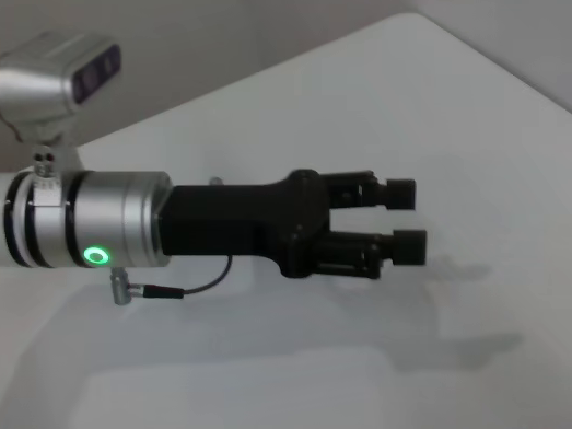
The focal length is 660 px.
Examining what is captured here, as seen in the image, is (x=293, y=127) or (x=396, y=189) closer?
(x=396, y=189)

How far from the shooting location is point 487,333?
429 mm

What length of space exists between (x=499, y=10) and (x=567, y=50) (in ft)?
0.280

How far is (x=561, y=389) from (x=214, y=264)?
27.0 cm

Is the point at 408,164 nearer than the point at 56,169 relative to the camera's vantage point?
No

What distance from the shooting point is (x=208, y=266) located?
0.536 m

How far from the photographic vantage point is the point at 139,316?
0.516 metres

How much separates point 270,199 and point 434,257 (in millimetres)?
176

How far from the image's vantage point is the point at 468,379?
409 mm

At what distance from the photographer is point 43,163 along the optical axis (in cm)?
36.1

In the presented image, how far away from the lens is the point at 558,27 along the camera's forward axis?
51.2 cm

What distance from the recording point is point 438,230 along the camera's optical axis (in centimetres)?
50.2

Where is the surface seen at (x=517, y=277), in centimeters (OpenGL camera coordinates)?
(15.9, -4.3, -45.3)

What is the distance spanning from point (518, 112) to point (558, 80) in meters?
0.043

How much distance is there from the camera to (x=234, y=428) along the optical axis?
42.4cm

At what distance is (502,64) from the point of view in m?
0.619

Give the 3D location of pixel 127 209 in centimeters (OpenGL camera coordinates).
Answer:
(-8.6, 0.3, -36.1)

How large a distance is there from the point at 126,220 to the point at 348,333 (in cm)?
17.9

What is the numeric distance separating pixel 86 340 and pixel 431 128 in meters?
0.341

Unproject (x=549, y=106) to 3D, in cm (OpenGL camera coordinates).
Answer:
(22.8, 9.3, -56.9)
